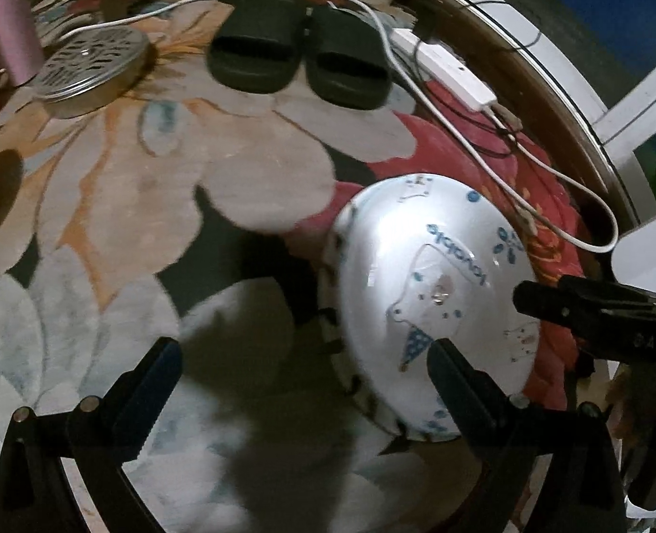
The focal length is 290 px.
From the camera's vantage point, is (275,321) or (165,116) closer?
(275,321)

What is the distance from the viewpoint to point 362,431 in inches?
6.96

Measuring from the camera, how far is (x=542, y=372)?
9.51 inches

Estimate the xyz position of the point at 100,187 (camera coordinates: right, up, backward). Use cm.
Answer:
(-17.3, 6.0, -16.9)

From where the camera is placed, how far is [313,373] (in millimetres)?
180

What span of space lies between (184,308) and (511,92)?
61.8cm

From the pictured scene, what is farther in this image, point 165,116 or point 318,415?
point 165,116

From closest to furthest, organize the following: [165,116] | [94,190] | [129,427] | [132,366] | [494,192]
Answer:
[129,427] → [132,366] → [94,190] → [165,116] → [494,192]

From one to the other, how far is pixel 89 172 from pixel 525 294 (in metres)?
0.32

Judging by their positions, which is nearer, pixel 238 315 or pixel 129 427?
pixel 129 427

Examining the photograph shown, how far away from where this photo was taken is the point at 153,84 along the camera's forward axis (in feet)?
0.69

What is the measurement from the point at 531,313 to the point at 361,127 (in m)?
0.22

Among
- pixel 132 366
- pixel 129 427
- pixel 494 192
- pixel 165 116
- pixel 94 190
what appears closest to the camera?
pixel 129 427

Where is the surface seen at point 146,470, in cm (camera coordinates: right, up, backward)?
(-11.2, -13.2, -12.6)

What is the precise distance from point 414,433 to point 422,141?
0.27 m

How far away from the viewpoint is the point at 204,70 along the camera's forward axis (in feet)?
0.76

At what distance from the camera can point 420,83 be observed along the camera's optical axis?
328 millimetres

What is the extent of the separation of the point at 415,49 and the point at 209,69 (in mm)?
290

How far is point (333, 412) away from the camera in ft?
0.58

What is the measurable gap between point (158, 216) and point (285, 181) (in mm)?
99

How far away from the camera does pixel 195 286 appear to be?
17.4 cm

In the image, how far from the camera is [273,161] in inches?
8.67

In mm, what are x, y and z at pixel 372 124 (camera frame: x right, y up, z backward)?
(47, 141, -268)
